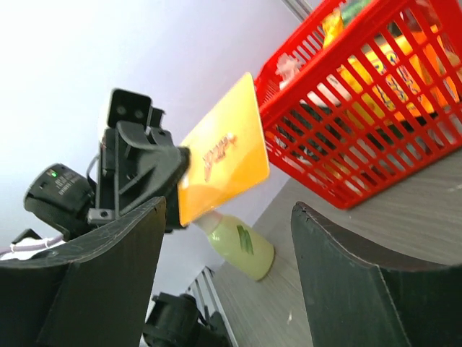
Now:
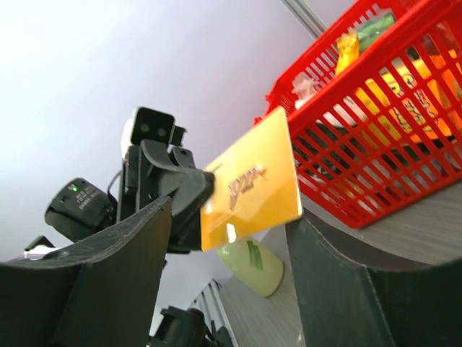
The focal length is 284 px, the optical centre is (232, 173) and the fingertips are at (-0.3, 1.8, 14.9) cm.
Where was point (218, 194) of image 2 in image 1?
[193, 167]
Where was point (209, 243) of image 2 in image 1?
[187, 216]
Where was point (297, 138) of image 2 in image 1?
[281, 120]
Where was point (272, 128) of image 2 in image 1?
[239, 95]
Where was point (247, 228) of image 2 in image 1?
[222, 198]
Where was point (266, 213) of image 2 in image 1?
[238, 180]
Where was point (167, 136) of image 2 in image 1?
[145, 118]
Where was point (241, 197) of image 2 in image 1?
[215, 168]
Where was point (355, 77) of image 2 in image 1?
[337, 55]
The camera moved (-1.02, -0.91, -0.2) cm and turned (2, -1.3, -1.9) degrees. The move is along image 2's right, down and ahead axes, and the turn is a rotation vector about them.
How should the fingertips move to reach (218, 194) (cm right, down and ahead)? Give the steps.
In image 1: (193, 167)
Lens distortion: small
Without the rotation = (193, 167) rotated by (-2, 1.3, 1.9) degrees = (200, 176)
Disparity in x = 200 - 218 = -18 px
Pixels from centre = 200 - 232 = -32 px
Depth = (focal length * move right - pixels from centre * move ahead) / disparity = (284 * (-1.02) - (-32) * (-0.2)) / (-18) = (-289.68 - 6.4) / (-18) = -296.08 / (-18) = 16.4 cm
Right of the camera = (x - centre x) * depth / focal length = (218 - 232) * 16.4 / 284 = -0.8 cm
Down from the camera = (y - centre y) * depth / focal length = (194 - 173) * 16.4 / 284 = 1.2 cm
Offset = (right, down, depth) - fingertips = (-0.8, 1.2, 16.4) - (-0.3, 1.8, 14.9) = (-0.5, -0.6, 1.5) cm
If I closed now, would that point be between the fingertips? maybe
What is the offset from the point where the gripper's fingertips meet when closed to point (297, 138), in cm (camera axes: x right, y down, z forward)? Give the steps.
In image 1: (281, 120)
Lens distortion: small
Without the rotation = (281, 120) rotated by (-2, 1.3, 1.9) degrees = (289, 132)
Disparity in x = 289 - 297 = -8 px, too small to triangulate
Estimated depth ≈ 38.6 cm
Right of the camera = (x - centre x) * depth / focal length = (297 - 232) * 38.6 / 284 = 8.8 cm
Down from the camera = (y - centre y) * depth / focal length = (138 - 173) * 38.6 / 284 = -4.8 cm
Offset = (right, down, depth) - fingertips = (8.8, -4.8, 38.6) - (-0.3, 1.8, 14.9) = (9.1, -6.6, 23.7) cm
If I closed now, would that point be between the fingertips? no
